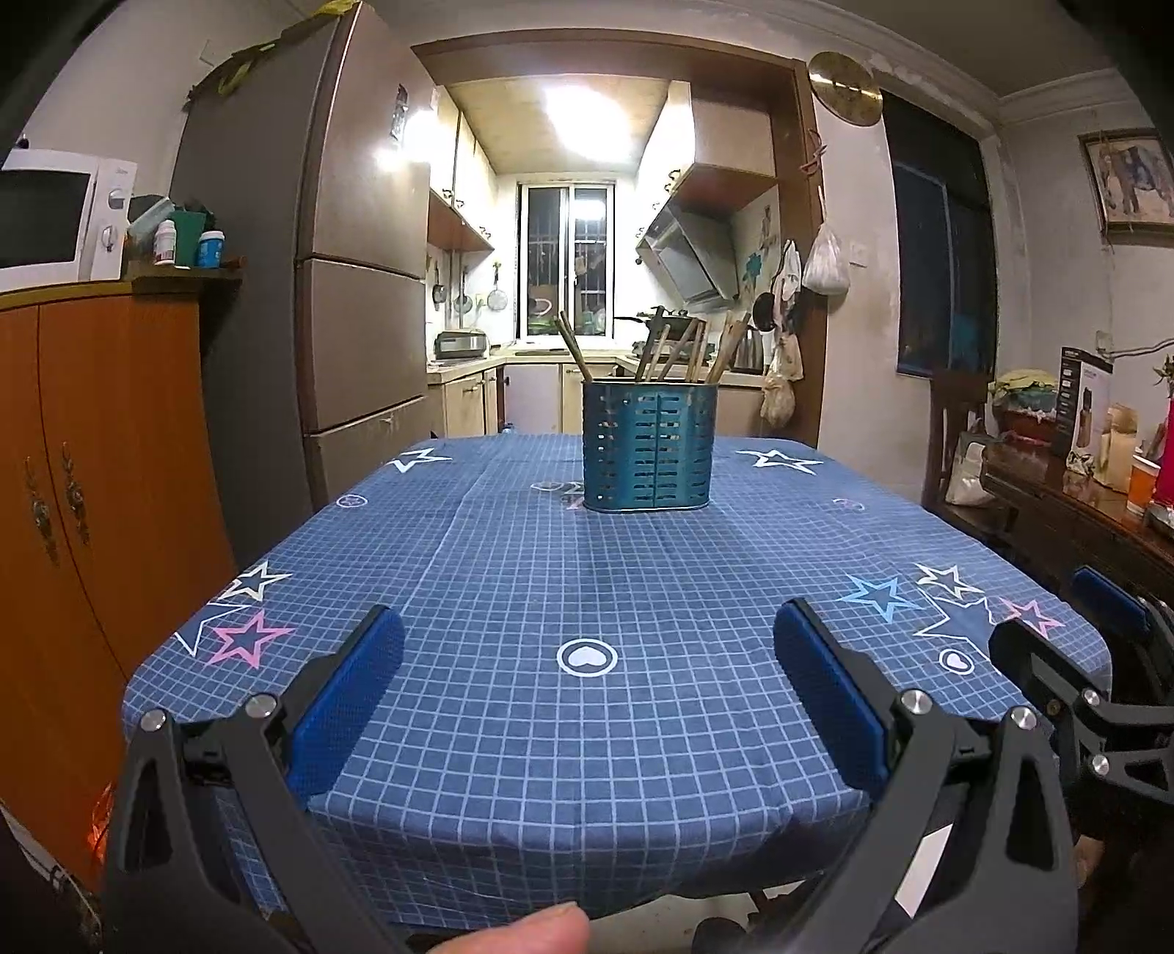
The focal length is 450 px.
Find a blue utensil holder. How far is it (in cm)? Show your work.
Pixel: (646, 435)
Edges: (583, 445), (712, 445)
Apparent size = 712 - 583 = 129 px
Physical size ≈ 14.2 cm
Distance = focal length × physical size / apparent size = 450 × 14.2 / 129 = 49.5 cm
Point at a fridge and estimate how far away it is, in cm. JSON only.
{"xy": [315, 379], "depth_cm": 73.0}
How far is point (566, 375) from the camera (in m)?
3.06
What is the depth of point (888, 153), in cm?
112.0
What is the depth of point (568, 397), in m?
3.11
